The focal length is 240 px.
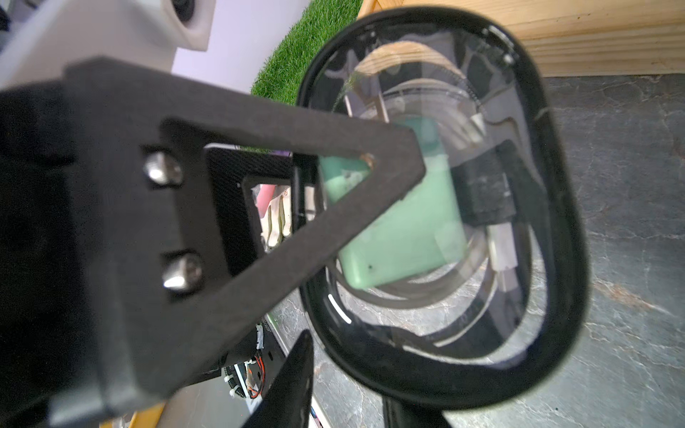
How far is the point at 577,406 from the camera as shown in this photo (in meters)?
0.182

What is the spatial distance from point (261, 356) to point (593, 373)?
1.343 ft

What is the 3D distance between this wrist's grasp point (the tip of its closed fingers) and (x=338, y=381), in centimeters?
27.0

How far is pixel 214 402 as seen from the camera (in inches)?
18.60

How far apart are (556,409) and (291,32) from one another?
64.5cm

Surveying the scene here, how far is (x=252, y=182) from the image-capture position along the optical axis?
10.0 centimetres

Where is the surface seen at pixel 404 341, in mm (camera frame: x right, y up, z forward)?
(19, -39, 75)

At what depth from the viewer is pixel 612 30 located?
0.586 feet

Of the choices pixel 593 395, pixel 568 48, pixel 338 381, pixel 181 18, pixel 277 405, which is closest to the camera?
pixel 277 405

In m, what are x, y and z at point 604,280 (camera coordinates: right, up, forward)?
(0.202, -0.053, 0.186)

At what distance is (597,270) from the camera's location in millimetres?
190

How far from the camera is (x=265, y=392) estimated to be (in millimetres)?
378

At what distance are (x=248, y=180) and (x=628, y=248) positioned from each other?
0.272 m

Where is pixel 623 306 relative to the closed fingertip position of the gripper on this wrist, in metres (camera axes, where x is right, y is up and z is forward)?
(0.207, -0.018, 0.083)

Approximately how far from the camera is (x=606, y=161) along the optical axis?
0.654 feet

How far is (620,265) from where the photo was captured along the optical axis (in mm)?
183

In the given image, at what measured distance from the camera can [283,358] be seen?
378 mm

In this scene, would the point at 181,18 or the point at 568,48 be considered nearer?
the point at 181,18

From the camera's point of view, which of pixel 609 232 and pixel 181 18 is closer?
pixel 181 18

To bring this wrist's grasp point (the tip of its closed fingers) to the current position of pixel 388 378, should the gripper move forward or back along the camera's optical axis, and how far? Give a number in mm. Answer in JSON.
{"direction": "back", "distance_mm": 27}

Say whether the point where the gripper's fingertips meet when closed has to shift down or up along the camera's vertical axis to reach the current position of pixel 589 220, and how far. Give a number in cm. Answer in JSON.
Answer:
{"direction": "up", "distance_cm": 4.1}

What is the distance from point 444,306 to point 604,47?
10.12 inches

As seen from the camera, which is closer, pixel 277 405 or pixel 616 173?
pixel 277 405

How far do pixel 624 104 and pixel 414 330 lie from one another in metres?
0.271

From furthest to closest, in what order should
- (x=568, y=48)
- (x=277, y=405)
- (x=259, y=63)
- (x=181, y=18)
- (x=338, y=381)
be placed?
1. (x=259, y=63)
2. (x=338, y=381)
3. (x=568, y=48)
4. (x=181, y=18)
5. (x=277, y=405)

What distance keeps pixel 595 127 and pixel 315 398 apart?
0.420 m

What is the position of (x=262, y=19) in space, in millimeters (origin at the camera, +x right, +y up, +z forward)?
(-169, 365, 498)
